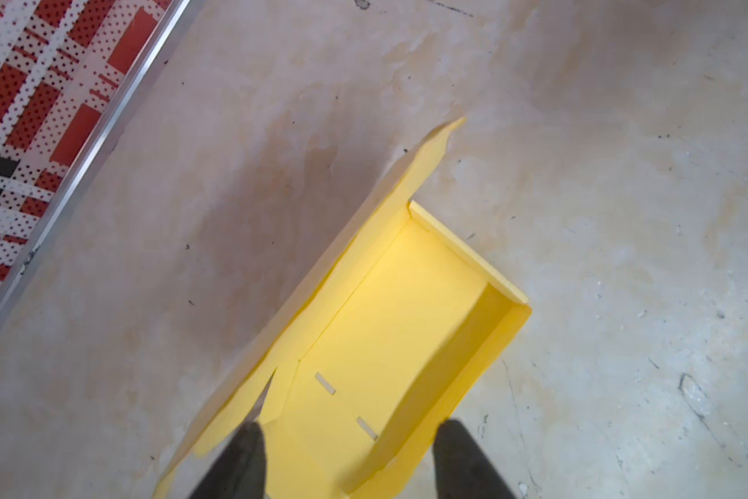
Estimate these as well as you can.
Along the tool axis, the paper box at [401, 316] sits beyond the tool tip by 18 centimetres.
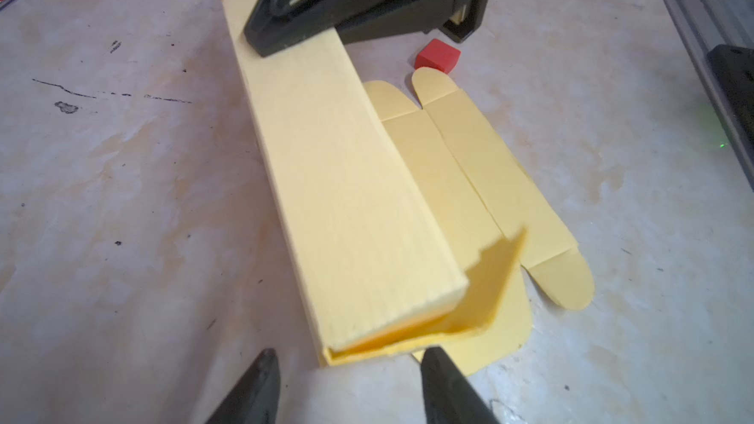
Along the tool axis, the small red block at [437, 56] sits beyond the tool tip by 23 centimetres.
